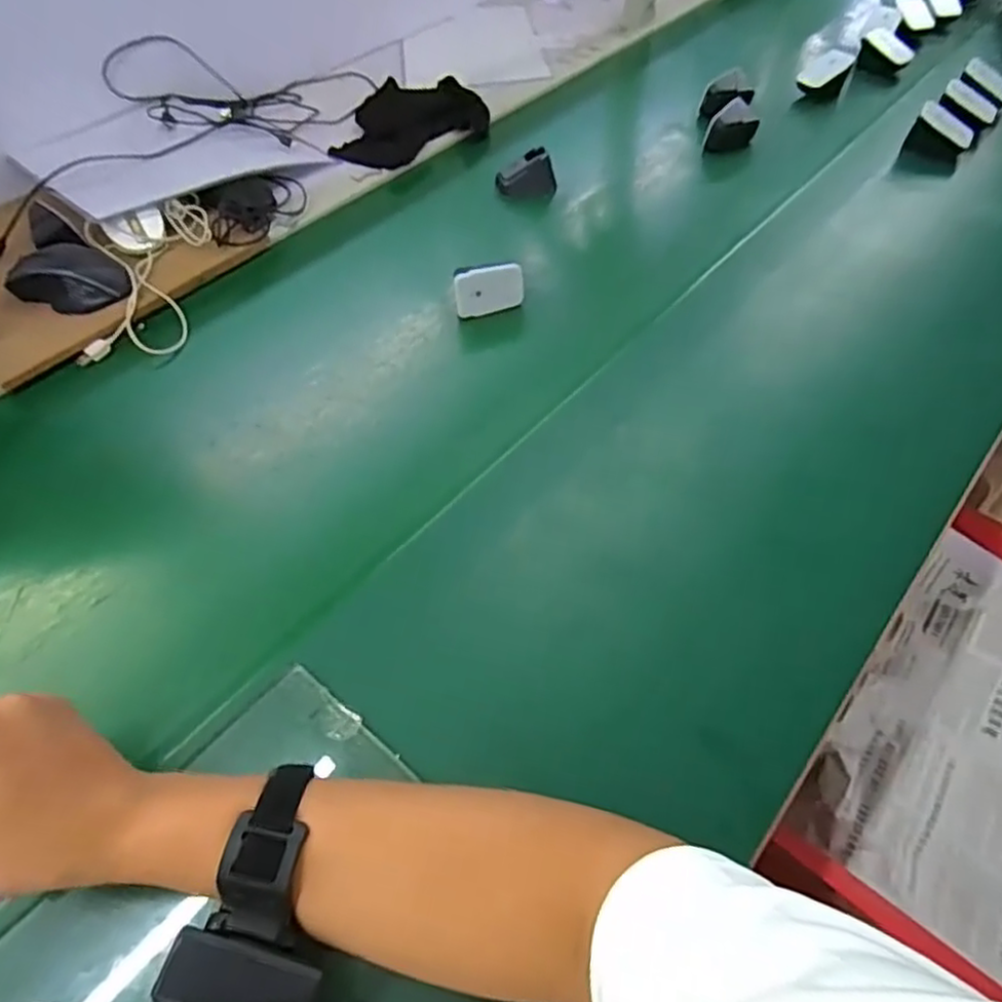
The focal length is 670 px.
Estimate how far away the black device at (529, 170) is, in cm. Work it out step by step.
Edge pixels: (494, 181), (556, 181)
True size: about 7.3 cm
Size in pixels = 556 - 494 = 62 px
Distance = focal length * true size / size in pixels = 670 * 7.3 / 62 = 78.9 cm
